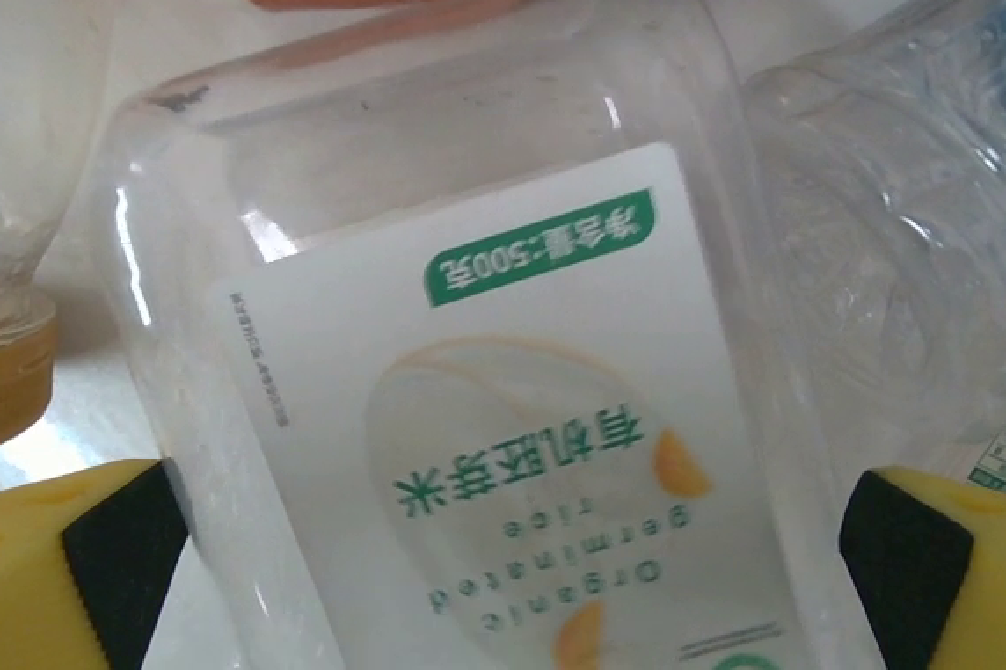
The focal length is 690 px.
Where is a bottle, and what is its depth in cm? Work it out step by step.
Pixel: (913, 143)
Opposite edges: (908, 4), (1004, 424)
Size in the image = √((1004 - 908)² + (424 - 4)²) = 431 px
Actual size ≈ 9.5 cm
Depth = focal length · actual size / size in the image = 690 · 9.5 / 431 = 15.2 cm
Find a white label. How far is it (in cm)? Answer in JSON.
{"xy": [486, 380], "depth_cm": 8.2}
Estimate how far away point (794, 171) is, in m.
0.140
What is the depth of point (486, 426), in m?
0.083
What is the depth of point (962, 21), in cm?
14.1
